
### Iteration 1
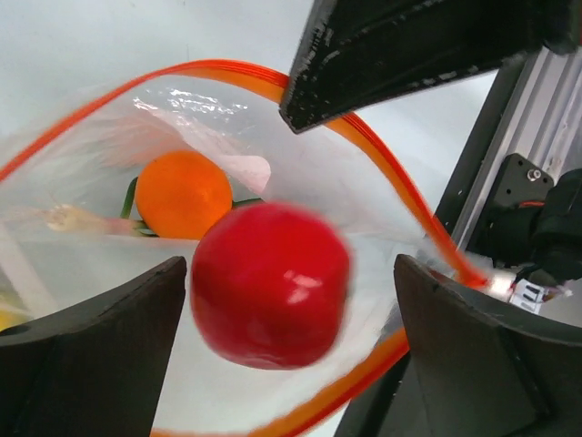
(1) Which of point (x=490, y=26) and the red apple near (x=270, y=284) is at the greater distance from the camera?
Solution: red apple near (x=270, y=284)
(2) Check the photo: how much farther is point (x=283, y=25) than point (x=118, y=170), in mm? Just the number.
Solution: 53

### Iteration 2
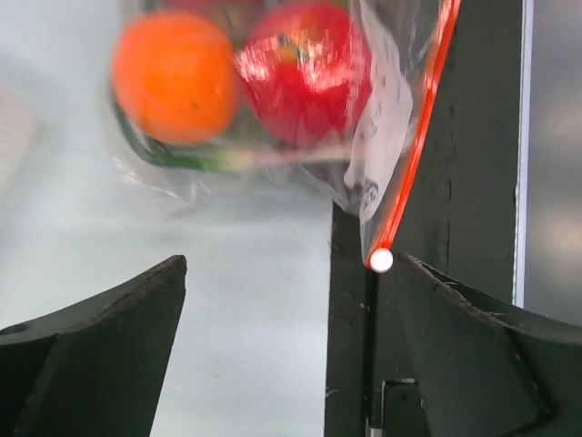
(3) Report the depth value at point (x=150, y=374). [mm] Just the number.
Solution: 112
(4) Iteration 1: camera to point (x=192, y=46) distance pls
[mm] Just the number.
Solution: 346
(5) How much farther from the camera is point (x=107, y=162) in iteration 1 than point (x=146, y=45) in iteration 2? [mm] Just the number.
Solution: 124
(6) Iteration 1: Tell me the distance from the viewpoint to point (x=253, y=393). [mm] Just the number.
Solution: 326
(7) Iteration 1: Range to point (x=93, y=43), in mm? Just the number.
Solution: 325
